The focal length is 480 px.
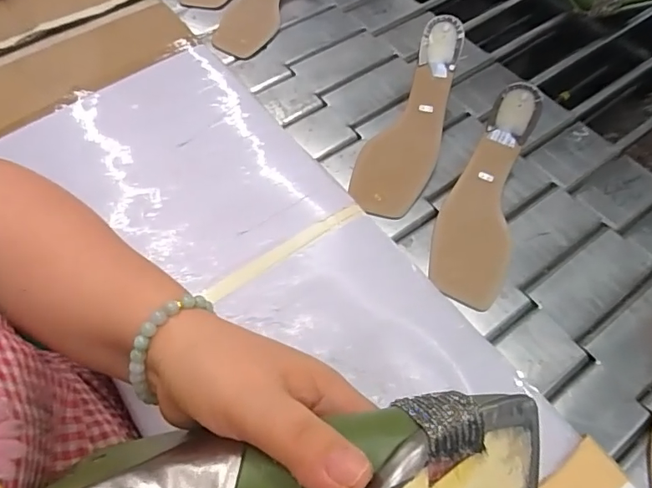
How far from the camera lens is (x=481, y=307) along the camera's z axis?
0.441 meters

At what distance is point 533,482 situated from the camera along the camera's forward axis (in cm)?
22.5

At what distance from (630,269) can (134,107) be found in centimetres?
52.2

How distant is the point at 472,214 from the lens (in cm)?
48.6

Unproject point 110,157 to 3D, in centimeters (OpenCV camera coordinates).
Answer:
(-20.9, -8.4, 46.5)

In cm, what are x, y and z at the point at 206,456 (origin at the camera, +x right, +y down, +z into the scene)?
(-5.1, 9.1, 20.4)

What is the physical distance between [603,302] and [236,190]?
0.361 m

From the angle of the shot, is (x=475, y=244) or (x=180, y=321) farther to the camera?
(x=475, y=244)

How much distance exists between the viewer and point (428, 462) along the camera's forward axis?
179mm

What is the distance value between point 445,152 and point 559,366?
24.5cm

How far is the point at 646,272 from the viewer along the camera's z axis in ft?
1.521

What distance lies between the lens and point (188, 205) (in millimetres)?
449

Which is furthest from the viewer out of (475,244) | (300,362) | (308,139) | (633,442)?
(308,139)

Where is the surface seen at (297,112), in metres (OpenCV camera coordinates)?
(-0.034, -0.155, 0.561)

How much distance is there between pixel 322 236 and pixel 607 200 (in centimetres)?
31.3

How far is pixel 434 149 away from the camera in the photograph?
1.692 ft

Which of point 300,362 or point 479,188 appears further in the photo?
point 479,188

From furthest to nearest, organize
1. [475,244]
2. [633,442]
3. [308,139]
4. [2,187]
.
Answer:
[308,139], [475,244], [633,442], [2,187]

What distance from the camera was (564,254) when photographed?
0.471 metres

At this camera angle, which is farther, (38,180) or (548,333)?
(548,333)

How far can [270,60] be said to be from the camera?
609 mm

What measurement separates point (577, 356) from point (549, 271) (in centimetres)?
8.3

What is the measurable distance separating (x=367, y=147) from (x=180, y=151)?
7.75 inches
